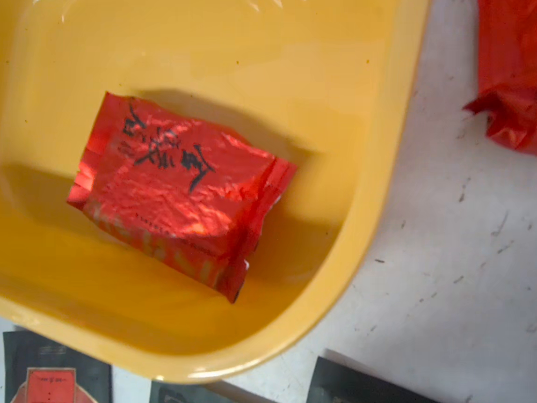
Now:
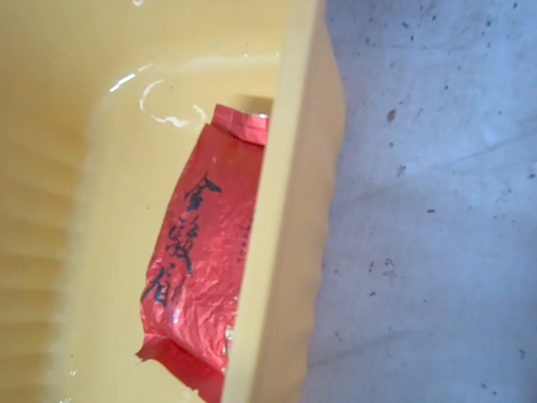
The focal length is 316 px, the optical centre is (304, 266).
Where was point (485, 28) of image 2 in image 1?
out of view
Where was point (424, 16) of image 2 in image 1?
out of view
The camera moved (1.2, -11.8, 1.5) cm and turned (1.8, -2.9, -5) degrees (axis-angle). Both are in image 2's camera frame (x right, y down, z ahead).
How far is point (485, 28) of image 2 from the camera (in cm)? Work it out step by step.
In image 1: out of view, so can't triangulate
Depth by eye ≈ 10.9 cm
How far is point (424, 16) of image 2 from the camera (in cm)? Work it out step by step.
In image 1: out of view, so can't triangulate
Depth by eye ≈ 11.7 cm
